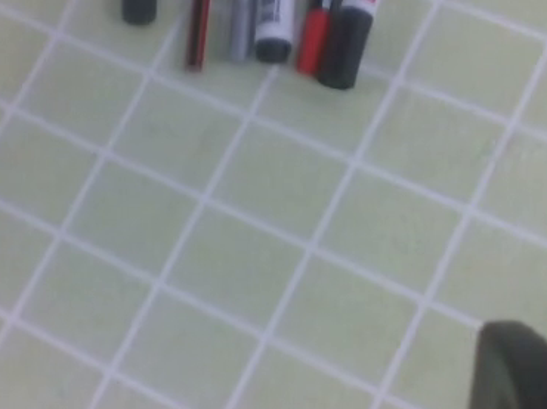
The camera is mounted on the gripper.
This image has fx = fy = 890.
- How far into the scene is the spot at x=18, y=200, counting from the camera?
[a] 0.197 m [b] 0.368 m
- b
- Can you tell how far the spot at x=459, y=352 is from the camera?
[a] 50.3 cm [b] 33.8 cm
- b
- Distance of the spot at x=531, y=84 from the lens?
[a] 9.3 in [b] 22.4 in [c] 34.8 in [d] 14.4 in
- d
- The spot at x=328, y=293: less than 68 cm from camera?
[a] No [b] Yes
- b
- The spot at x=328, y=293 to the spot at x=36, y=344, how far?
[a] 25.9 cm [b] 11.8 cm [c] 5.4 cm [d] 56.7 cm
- b
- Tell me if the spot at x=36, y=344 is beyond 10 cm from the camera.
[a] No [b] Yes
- b
